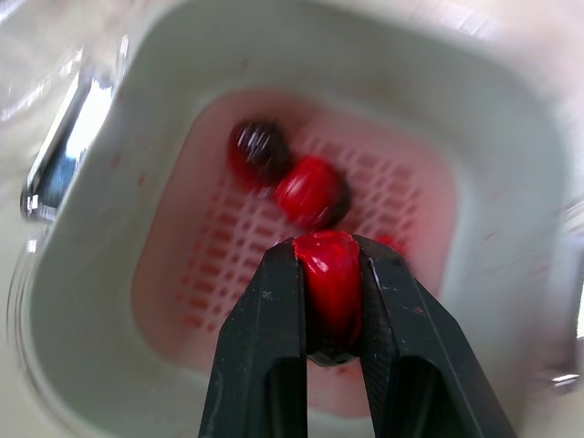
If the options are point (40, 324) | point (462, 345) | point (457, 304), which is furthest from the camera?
point (457, 304)

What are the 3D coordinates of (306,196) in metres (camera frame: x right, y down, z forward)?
(0.005, -0.010, 0.148)

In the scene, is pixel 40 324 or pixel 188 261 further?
pixel 188 261

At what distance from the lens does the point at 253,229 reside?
0.541ft

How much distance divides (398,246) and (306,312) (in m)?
0.100

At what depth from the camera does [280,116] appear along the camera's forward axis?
16.8cm

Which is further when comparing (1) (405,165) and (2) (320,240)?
(1) (405,165)

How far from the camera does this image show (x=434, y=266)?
0.162m

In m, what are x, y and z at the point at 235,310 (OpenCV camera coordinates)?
(-0.011, 0.017, 0.066)

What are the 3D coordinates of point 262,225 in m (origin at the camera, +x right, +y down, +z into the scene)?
(-0.014, 0.003, 0.165)

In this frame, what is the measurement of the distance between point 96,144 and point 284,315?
93 millimetres

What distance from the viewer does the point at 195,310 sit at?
0.159 metres

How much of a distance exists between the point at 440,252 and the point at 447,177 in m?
0.035

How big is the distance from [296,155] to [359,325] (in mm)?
106

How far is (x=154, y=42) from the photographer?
145 mm

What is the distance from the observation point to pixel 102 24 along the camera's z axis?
0.180 m

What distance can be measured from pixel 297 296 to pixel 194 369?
0.109 metres

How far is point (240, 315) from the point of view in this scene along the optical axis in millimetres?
64

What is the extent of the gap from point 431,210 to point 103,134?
0.138 meters

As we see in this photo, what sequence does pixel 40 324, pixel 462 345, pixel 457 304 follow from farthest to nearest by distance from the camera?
pixel 457 304
pixel 40 324
pixel 462 345

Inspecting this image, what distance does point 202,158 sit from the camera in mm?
168

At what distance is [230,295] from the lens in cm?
16.1
